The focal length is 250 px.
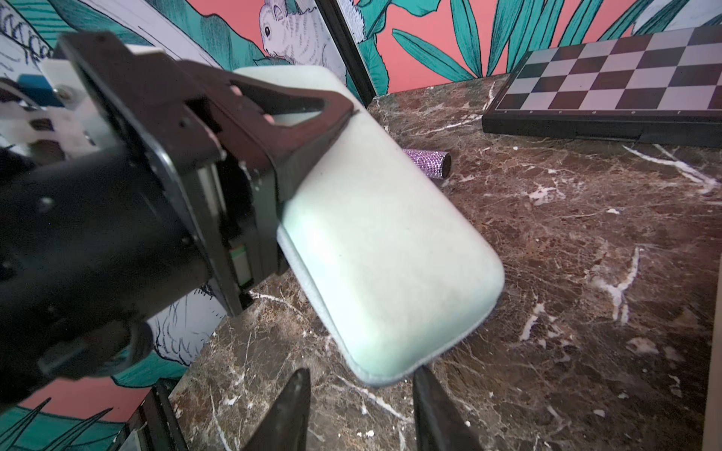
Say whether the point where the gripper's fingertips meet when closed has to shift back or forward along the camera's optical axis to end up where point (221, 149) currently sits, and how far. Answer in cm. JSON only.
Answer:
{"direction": "back", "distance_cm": 2.3}

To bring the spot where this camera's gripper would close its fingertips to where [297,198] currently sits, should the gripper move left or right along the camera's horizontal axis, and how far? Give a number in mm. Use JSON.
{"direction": "left", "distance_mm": 30}

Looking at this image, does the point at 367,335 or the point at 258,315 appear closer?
the point at 367,335

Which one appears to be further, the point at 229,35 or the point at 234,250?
the point at 229,35

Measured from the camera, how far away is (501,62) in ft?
1.552

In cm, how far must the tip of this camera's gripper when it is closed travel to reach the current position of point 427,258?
4.7

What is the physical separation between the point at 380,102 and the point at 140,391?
70.1cm

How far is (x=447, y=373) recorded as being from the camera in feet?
0.808

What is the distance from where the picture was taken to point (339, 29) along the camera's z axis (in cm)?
56.3

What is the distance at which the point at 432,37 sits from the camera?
19.65 inches

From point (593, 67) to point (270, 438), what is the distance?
487 mm

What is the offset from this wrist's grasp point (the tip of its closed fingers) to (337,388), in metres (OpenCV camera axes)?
(-0.027, 0.115, 0.193)

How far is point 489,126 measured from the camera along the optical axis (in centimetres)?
37.9

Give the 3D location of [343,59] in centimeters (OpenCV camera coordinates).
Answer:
(-3.2, -38.5, 60.5)

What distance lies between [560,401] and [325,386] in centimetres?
22.4

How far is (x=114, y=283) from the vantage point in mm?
75

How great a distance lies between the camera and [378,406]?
0.258m

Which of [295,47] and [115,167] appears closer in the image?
[115,167]

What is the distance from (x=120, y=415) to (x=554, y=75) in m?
0.810

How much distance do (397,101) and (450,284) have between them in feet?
1.846

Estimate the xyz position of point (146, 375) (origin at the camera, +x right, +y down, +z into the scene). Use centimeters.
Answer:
(-35.0, 22.3, 42.0)

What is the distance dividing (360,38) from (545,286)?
591 millimetres

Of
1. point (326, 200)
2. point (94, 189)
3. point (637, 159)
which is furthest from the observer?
point (637, 159)

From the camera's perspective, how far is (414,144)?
0.462m

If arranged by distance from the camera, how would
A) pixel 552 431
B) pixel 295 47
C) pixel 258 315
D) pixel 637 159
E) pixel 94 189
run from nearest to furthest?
pixel 94 189 → pixel 552 431 → pixel 637 159 → pixel 258 315 → pixel 295 47

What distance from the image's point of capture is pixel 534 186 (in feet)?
1.012

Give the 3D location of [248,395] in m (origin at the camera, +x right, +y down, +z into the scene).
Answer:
(-0.145, 0.203, 0.337)
